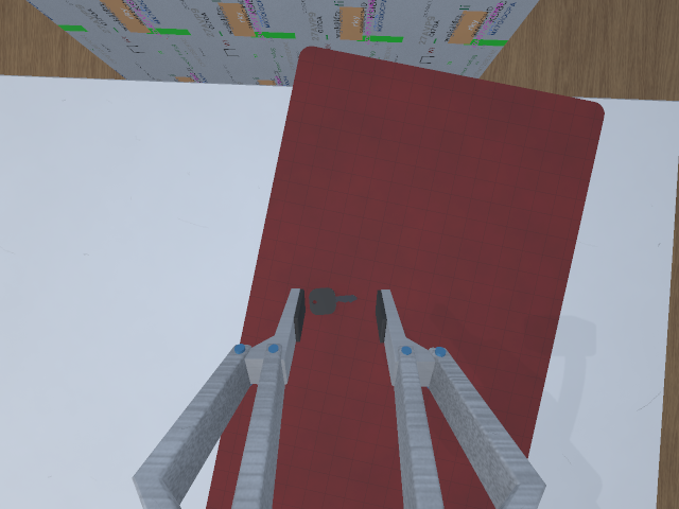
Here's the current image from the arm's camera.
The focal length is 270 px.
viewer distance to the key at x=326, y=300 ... 10.2 inches.
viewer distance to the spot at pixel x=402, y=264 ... 10.3 inches.
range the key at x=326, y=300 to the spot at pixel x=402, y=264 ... 3.2 inches.
